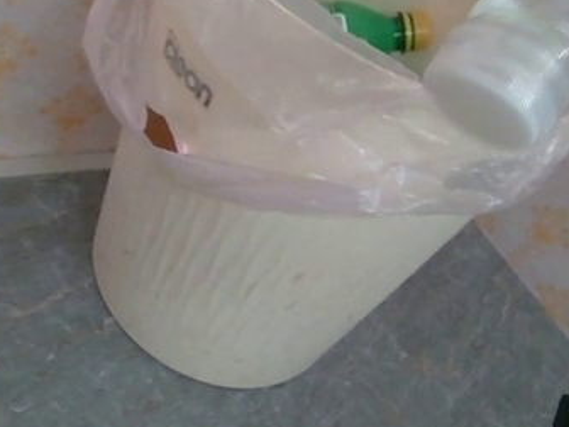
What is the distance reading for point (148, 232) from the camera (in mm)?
426

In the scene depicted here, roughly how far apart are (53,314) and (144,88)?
212 mm

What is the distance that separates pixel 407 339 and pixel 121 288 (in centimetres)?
27.9

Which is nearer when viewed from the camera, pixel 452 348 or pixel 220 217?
pixel 220 217

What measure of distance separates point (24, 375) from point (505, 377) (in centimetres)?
43.5

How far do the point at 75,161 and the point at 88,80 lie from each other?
0.263 feet

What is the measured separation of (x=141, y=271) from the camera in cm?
44.8

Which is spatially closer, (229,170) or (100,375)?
(229,170)

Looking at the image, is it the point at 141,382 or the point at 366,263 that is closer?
the point at 366,263

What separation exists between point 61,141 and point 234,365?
27.3cm

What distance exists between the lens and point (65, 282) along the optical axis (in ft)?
1.647

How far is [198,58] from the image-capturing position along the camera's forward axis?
1.086 ft

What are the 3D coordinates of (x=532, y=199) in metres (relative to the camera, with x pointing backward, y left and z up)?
(-0.818, -0.289, 0.018)

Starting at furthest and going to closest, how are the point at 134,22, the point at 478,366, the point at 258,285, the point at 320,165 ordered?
the point at 478,366 → the point at 258,285 → the point at 134,22 → the point at 320,165

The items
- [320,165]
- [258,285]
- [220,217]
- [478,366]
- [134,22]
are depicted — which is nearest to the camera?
[320,165]

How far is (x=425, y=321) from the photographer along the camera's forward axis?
0.654 m

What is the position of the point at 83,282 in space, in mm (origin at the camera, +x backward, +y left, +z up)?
(-510, 157, -54)

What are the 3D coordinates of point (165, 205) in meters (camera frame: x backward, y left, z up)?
(-0.399, 0.073, 0.005)

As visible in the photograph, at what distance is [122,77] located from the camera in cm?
34.5

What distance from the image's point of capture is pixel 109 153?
24.65 inches

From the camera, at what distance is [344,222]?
0.357 meters

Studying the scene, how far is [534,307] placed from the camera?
74.2 centimetres

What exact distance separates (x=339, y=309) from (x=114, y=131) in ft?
1.002
